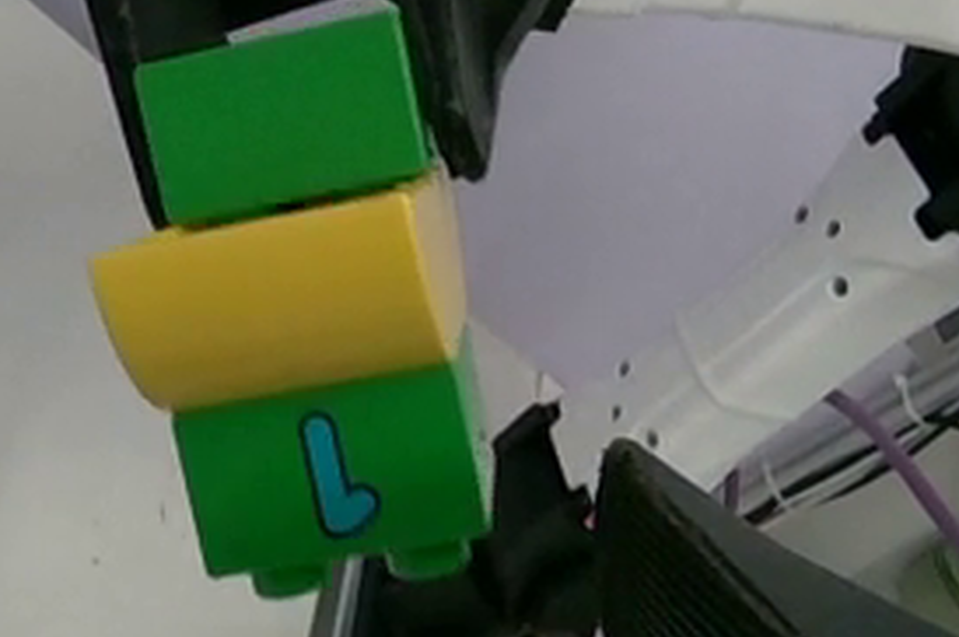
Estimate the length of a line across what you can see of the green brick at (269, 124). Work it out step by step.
Physical size: about 3.1 cm
Opposite edges: (153, 151), (413, 92)
Size in pixels = sqrt((413 - 153)^2 + (151 - 92)^2) = 267 px
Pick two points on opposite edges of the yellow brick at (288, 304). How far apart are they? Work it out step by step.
Physical size: about 1.8 cm
Opposite edges: (270, 220), (306, 388)
Size in pixels = sqrt((306 - 270)^2 + (388 - 220)^2) = 172 px
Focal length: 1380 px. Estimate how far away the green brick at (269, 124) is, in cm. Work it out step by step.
Depth = focal length * physical size / size in pixels = 1380 * 3.1 / 267 = 16.0 cm
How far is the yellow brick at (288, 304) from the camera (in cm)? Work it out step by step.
Depth = focal length * physical size / size in pixels = 1380 * 1.8 / 172 = 14.4 cm
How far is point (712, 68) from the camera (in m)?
0.80
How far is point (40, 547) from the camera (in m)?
0.55
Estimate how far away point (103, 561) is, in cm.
57.2
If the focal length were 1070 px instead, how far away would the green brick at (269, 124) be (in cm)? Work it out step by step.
Depth = focal length * physical size / size in pixels = 1070 * 3.1 / 267 = 12.4 cm
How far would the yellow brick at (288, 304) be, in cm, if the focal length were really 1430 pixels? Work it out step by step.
Depth = focal length * physical size / size in pixels = 1430 * 1.8 / 172 = 15.0 cm
